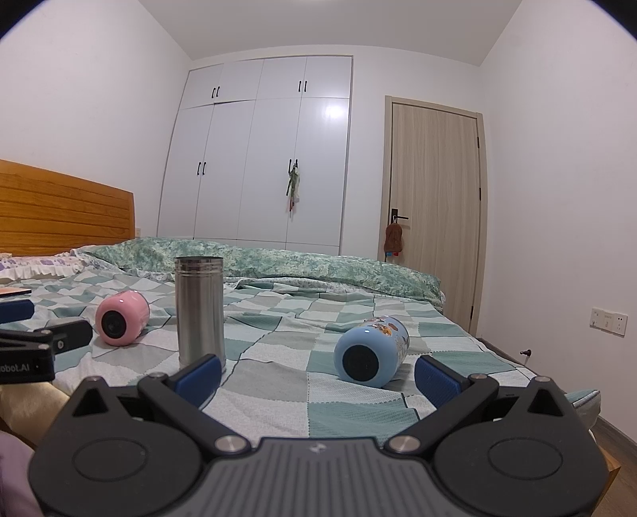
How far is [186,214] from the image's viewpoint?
2.492 meters

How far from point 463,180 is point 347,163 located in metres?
1.018

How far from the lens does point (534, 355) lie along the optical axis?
4.795 feet

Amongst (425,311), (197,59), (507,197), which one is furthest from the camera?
(197,59)

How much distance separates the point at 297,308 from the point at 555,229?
1.570 metres

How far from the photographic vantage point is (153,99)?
1.999 metres

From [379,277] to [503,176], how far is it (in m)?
1.686

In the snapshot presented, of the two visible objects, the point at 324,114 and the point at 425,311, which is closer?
the point at 425,311

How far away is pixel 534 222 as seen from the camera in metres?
1.556

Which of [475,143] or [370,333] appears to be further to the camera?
[475,143]

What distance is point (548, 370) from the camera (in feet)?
4.234

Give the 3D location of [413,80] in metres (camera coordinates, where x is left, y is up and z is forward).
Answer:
(-0.865, 1.933, 2.185)

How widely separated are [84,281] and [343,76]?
262.3 centimetres

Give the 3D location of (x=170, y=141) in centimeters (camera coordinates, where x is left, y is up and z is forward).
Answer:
(153.2, 147.3, 244.9)

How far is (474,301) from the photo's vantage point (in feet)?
7.576

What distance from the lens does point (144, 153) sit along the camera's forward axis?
83.85 inches

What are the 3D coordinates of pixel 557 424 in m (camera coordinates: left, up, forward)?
(-0.059, -0.034, 0.050)

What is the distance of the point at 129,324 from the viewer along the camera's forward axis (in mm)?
391

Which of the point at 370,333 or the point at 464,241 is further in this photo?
the point at 464,241

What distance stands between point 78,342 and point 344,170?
7.955ft

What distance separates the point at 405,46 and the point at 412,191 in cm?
158.6

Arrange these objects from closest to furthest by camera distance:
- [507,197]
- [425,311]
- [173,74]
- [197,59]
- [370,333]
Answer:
[370,333] < [425,311] < [507,197] < [173,74] < [197,59]

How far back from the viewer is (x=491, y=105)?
1996 mm
